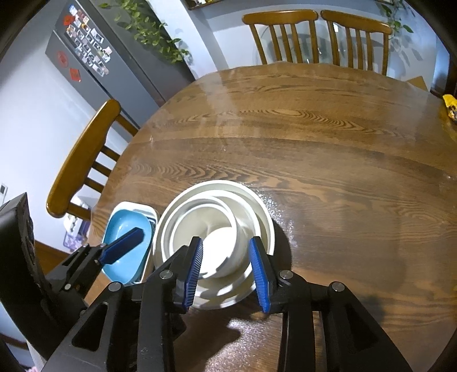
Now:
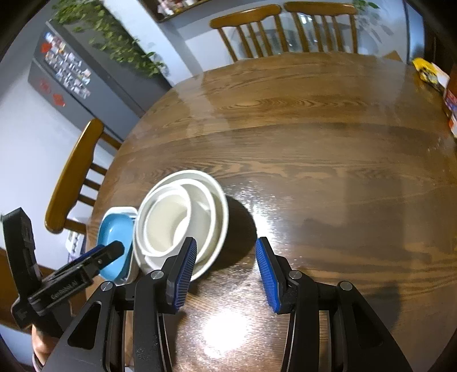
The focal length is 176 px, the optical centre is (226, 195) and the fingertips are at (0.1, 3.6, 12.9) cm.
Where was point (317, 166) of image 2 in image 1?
[354, 196]
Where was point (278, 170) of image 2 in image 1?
[317, 193]
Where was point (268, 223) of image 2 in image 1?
[304, 248]
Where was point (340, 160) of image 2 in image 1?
[377, 193]
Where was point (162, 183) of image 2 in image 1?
[194, 189]
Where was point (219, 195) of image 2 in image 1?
[261, 213]
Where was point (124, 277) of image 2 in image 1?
[137, 280]
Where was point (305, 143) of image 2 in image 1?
[346, 168]
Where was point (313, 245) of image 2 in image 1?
[341, 275]
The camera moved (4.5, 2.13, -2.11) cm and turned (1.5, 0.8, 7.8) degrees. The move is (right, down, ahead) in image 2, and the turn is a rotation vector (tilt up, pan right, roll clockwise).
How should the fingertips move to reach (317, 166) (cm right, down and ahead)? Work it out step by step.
Match in image 1: (354, 196)
Lens distortion: too large to triangulate
Depth by eye ≈ 21.4 cm
Right of the camera ≈ 12.2 cm
Down from the camera ≈ -3.9 cm
From the fingertips = (right, down, depth) - fingertips = (12.2, -3.9, 21.4) - (0.1, 3.6, 12.9) = (12.1, -7.5, 8.5) cm
Would the fingertips close on that exact spot? no
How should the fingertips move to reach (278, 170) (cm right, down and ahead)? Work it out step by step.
Match in image 1: (317, 193)
Lens distortion: too large to triangulate
Depth by eye ≈ 23.6 cm
Right of the camera ≈ 7.1 cm
Down from the camera ≈ -3.5 cm
From the fingertips = (right, down, depth) - fingertips = (7.1, -3.5, 23.6) - (0.1, 3.6, 12.9) = (7.0, -7.1, 10.7) cm
Would the fingertips close on that exact spot? no
